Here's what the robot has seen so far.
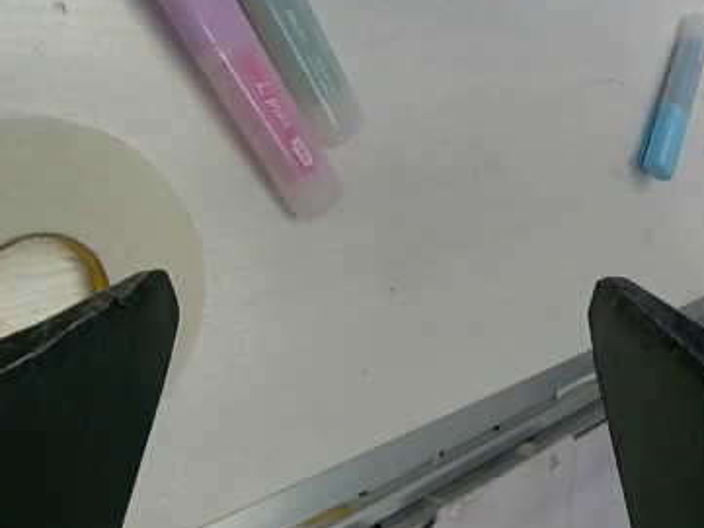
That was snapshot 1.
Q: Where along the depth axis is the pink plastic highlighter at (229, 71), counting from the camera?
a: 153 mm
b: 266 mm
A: b: 266 mm
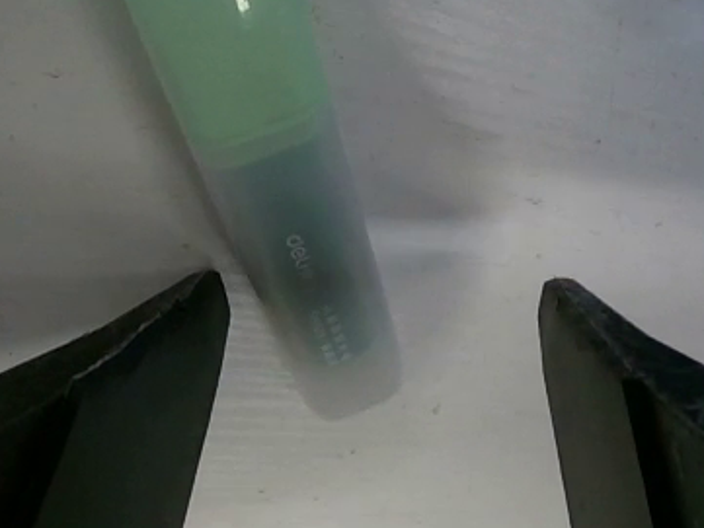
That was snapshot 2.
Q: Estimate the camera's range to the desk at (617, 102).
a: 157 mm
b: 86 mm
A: a: 157 mm
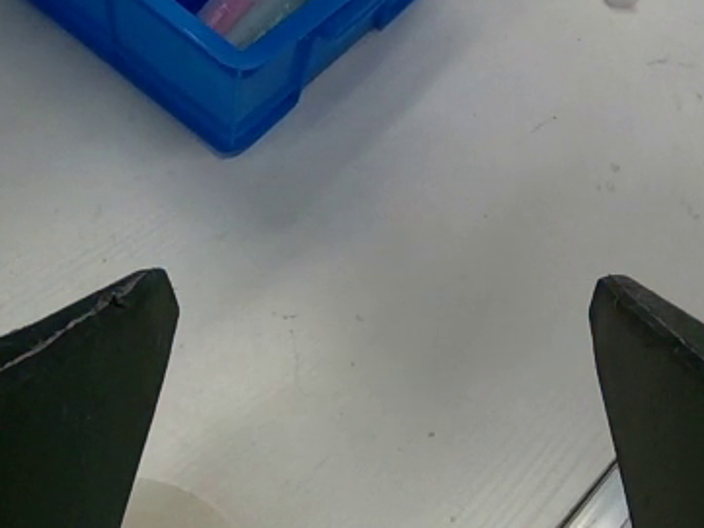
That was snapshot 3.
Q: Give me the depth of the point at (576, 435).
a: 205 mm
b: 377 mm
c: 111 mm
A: b: 377 mm
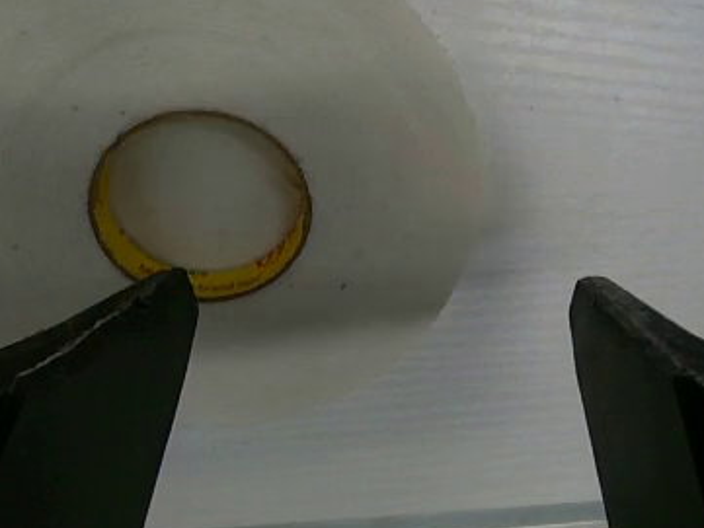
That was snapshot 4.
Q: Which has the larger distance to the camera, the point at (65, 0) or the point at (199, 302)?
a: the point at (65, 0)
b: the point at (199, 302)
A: b: the point at (199, 302)
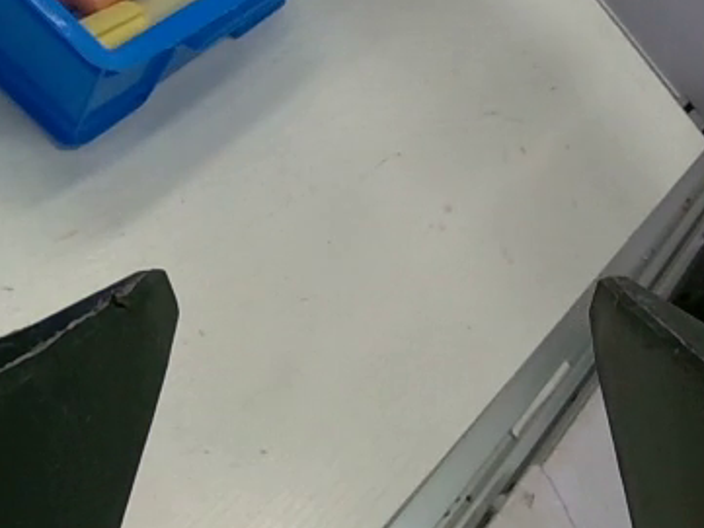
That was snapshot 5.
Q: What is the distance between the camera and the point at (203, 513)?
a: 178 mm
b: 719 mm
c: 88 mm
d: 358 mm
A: d: 358 mm
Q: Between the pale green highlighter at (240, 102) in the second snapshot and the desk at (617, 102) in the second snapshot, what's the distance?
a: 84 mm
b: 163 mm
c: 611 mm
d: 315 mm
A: a: 84 mm
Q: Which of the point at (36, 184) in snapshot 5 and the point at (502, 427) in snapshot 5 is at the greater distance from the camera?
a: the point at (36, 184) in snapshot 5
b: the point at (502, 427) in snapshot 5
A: b: the point at (502, 427) in snapshot 5
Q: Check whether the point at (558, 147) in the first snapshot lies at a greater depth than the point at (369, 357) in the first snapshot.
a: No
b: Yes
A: b: Yes
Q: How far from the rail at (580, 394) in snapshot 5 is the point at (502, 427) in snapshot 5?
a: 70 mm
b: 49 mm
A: a: 70 mm
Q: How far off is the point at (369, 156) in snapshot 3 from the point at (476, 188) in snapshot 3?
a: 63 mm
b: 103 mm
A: a: 63 mm
